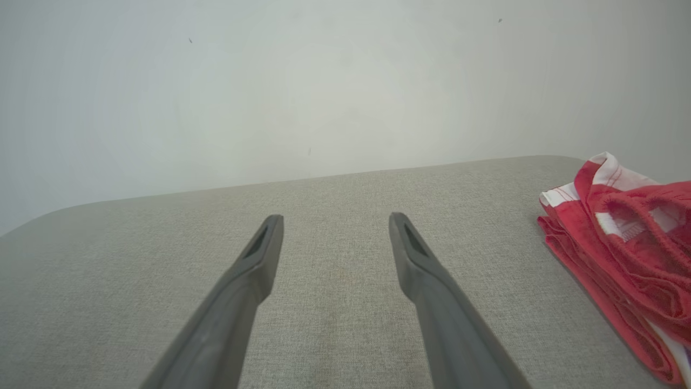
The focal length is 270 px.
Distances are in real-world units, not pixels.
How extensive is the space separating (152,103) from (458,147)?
2.257 ft

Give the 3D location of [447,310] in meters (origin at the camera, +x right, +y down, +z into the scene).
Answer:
(0.027, 0.025, 0.070)

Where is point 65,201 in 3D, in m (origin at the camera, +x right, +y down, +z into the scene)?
(-0.787, -0.038, 0.706)

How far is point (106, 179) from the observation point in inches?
26.58

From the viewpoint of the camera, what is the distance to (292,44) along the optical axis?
506 millimetres

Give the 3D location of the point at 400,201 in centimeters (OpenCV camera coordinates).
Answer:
(6.7, -1.7, 32.9)

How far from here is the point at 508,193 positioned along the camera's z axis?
0.317 metres

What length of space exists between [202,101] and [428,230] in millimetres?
567

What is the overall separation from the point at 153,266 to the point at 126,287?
0.098 feet

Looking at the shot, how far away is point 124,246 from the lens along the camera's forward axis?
307 mm

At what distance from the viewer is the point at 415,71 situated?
51.2cm

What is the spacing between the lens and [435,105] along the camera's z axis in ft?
1.769

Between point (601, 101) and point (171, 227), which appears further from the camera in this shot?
point (601, 101)

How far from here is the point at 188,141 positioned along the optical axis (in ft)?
2.030

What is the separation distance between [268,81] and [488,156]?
1.632ft

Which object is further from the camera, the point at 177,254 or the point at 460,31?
the point at 460,31

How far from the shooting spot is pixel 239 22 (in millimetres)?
496

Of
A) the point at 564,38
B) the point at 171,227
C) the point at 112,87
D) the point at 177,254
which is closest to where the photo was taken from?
the point at 177,254

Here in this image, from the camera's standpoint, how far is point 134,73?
553 millimetres

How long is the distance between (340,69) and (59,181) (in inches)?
31.66

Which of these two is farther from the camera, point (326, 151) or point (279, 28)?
point (326, 151)

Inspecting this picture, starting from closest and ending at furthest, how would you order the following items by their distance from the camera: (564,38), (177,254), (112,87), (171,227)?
(177,254)
(171,227)
(564,38)
(112,87)

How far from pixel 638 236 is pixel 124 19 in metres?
0.836
